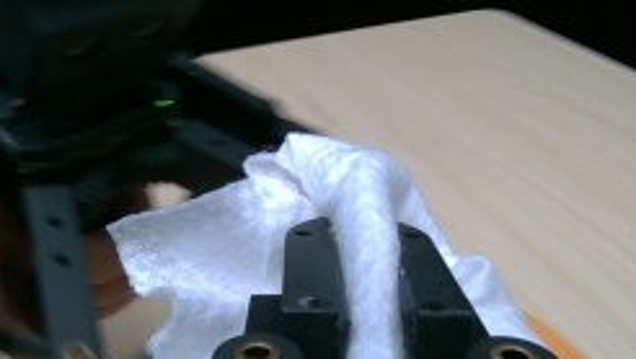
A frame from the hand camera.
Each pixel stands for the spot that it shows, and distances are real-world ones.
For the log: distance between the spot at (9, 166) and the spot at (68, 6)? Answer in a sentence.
The real-world distance between the spot at (9, 166) and the spot at (68, 6) is approximately 4.4 centimeters.

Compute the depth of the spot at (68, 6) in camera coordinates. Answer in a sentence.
The distance from the camera to the spot at (68, 6) is 12.9 centimeters.

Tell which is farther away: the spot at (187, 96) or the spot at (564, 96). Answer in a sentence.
Of the spot at (187, 96) and the spot at (564, 96), the one with the larger depth is the spot at (564, 96).

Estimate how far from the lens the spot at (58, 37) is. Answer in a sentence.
The distance from the camera to the spot at (58, 37) is 12.9 centimeters.

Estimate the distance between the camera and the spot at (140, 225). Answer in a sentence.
The spot at (140, 225) lies at roughly 13.0 centimeters from the camera.

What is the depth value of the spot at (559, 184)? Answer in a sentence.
Relative to the camera, the spot at (559, 184) sits at a depth of 39.3 centimeters.

